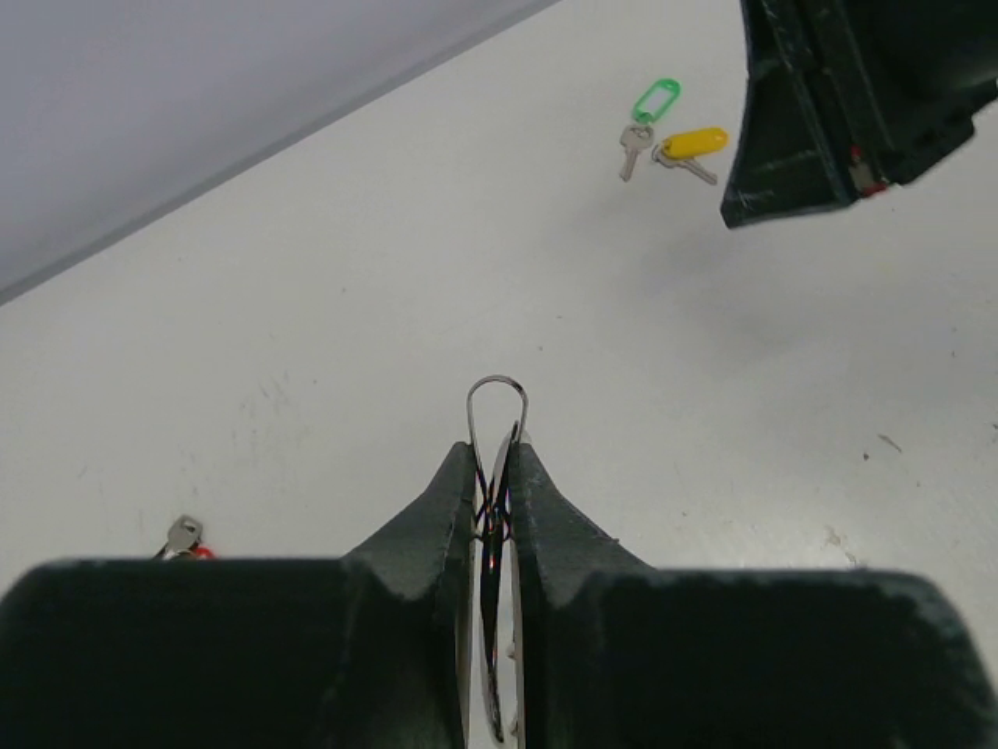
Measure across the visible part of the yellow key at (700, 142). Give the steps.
Real size ≈ 4.8 cm
Opposite edges: (665, 151), (727, 136)
Size in the image = sqrt((727 - 665)^2 + (151 - 136)^2) = 64 px
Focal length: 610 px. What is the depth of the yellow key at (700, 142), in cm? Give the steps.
Distance = focal length * real size / size in the image = 610 * 4.8 / 64 = 45.8 cm
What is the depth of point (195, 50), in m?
0.48
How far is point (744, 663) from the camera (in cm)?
3.1
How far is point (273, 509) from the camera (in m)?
0.43
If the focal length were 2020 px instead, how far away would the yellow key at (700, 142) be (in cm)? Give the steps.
Distance = focal length * real size / size in the image = 2020 * 4.8 / 64 = 151.5 cm
